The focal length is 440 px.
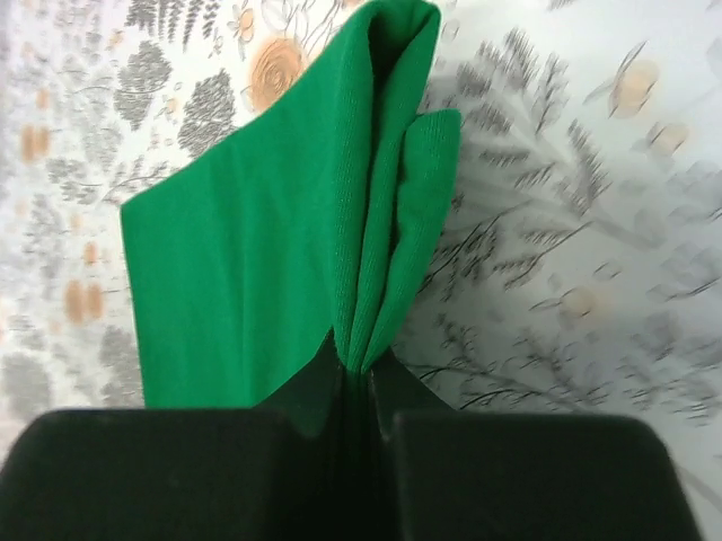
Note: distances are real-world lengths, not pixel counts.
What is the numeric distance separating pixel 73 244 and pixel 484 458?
1.421ft

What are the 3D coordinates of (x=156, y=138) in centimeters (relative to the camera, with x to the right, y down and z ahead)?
(-13.7, -9.2, 29.4)

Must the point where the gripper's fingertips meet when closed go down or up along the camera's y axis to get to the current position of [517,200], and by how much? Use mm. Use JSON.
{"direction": "up", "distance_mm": 46}

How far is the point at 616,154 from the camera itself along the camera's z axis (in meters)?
0.136

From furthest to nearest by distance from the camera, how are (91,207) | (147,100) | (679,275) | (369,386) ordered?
(91,207) > (147,100) > (679,275) > (369,386)

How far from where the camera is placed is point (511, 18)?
15.3 cm

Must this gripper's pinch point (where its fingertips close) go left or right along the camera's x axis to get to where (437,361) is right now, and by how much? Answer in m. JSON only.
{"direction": "right", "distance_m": 0.031}

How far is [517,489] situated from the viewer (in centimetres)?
3.0

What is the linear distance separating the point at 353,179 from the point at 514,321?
8.3 centimetres

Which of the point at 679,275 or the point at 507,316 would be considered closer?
the point at 679,275

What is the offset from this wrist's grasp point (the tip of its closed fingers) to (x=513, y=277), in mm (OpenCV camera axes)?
(55, -18, 7)

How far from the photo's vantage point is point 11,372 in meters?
0.492

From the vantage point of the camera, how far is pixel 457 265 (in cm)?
16.9

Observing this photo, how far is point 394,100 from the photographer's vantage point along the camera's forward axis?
11.9 cm

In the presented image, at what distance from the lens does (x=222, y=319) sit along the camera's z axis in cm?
23.4

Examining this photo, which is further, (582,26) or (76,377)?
(76,377)

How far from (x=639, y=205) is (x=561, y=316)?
1.63 inches

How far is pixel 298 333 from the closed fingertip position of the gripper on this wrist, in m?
0.044

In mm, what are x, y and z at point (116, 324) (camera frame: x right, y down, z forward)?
(-187, 37, 336)

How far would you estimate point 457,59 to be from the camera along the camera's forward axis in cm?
16.6

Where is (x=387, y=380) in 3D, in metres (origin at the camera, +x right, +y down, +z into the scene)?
(0.006, 0.023, 0.095)

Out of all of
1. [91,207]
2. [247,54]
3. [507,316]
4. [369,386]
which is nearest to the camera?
[369,386]

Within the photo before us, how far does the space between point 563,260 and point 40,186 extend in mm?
474

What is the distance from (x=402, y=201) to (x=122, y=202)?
0.934 feet

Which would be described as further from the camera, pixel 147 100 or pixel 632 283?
pixel 147 100

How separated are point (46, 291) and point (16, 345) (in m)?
0.114

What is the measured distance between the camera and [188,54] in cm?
26.9
